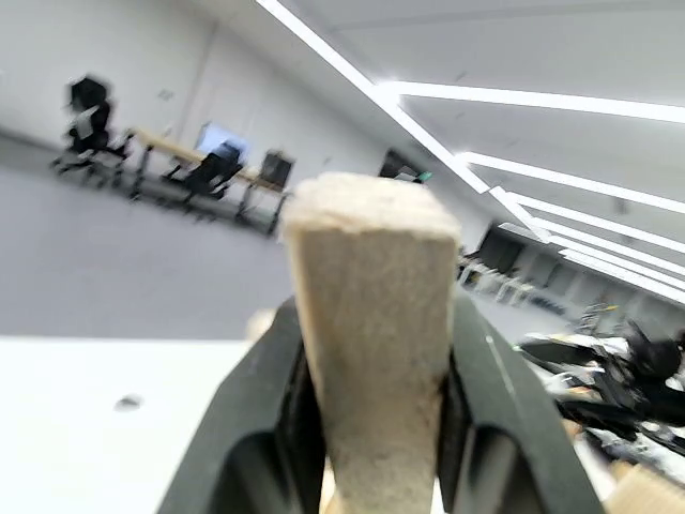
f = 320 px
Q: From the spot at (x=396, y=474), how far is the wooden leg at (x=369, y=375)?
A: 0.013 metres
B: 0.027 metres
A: B
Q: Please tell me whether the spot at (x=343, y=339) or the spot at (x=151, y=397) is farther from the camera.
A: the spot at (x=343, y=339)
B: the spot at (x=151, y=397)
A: B
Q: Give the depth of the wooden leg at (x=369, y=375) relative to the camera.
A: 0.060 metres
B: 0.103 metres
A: A
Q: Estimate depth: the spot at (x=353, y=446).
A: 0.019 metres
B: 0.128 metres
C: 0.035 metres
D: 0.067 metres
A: D
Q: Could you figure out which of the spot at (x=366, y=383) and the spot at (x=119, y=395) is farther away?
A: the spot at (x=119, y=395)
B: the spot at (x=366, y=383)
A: A
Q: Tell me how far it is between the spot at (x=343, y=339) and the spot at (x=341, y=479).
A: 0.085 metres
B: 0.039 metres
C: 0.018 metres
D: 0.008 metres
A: B
